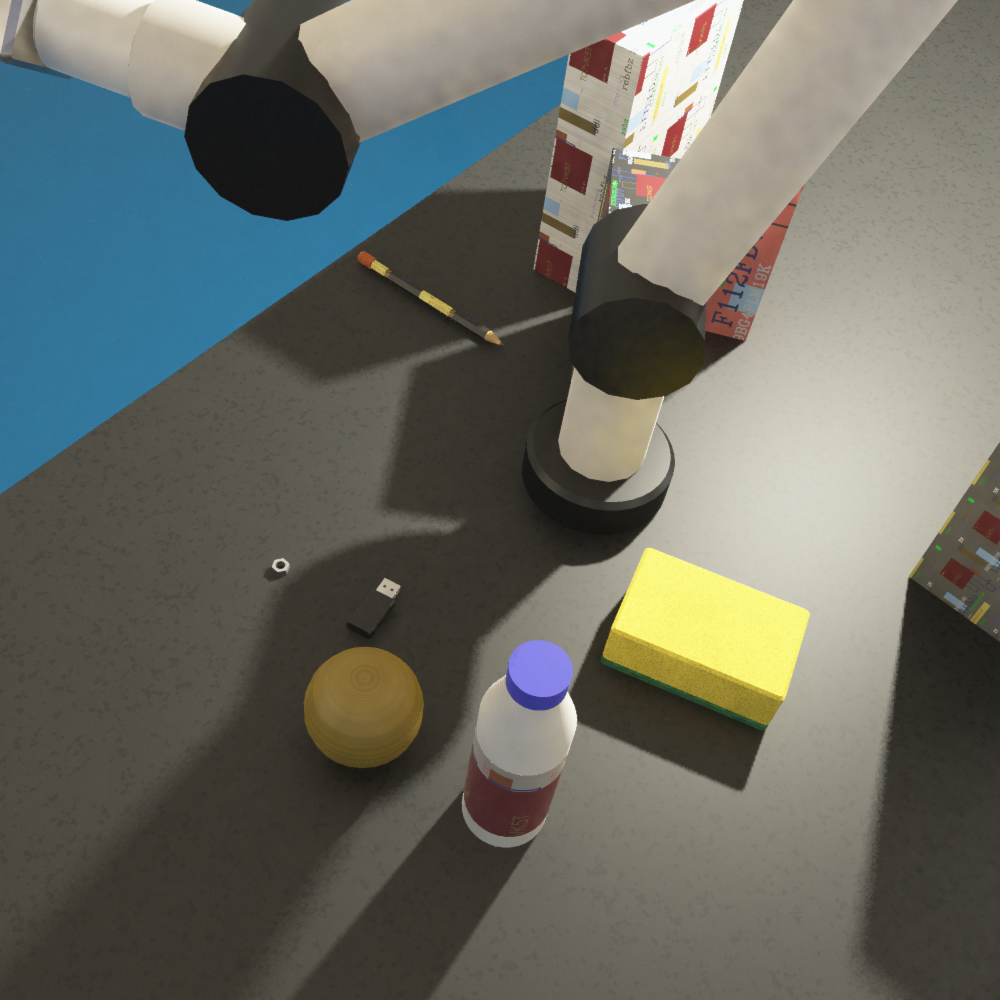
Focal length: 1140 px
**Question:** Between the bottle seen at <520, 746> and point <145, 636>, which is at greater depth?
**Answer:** point <145, 636>

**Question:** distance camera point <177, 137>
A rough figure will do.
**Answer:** 83 inches

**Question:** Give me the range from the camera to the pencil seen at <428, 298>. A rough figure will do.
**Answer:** 35 inches

